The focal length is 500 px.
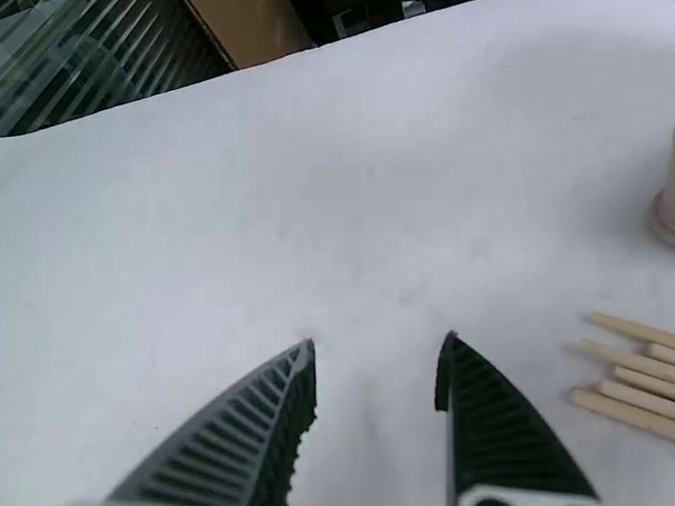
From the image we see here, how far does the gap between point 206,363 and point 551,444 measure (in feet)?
0.62

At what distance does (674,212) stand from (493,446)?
0.489ft

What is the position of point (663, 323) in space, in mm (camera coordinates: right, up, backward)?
(113, -24, -174)

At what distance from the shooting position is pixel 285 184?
304mm

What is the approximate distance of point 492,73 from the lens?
292mm

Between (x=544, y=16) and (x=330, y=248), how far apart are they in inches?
7.73

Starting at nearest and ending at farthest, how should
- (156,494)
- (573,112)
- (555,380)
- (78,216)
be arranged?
(156,494)
(555,380)
(573,112)
(78,216)

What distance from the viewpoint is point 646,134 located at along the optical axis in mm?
223

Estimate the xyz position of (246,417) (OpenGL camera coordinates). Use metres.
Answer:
(-0.018, -0.032, -0.100)

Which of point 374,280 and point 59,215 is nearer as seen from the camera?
point 374,280

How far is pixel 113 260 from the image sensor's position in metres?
0.33

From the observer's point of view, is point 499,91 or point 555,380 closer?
point 555,380

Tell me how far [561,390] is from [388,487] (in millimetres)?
69

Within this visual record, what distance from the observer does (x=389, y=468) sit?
182 millimetres

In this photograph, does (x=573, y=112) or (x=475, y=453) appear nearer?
(x=475, y=453)

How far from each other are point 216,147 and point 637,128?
26.1cm

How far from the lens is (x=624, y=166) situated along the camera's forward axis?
0.716ft

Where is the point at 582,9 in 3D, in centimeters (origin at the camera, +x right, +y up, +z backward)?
(14.3, 14.2, -29.3)

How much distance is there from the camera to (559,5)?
304 millimetres

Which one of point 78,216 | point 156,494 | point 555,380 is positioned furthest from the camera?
point 78,216

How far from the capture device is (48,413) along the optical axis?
26.8 cm

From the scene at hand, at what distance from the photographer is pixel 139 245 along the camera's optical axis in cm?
32.7

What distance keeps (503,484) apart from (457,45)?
30.3 cm
